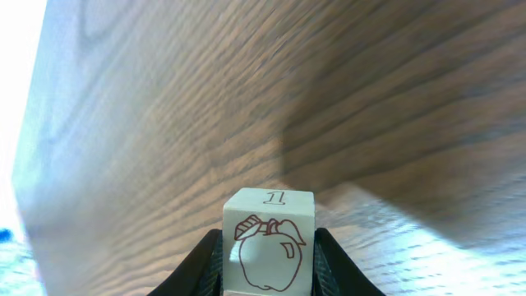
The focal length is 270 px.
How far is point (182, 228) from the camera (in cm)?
20.6
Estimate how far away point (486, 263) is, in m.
0.096
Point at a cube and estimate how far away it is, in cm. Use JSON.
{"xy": [267, 214], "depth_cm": 8.4}
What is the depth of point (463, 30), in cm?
9.0
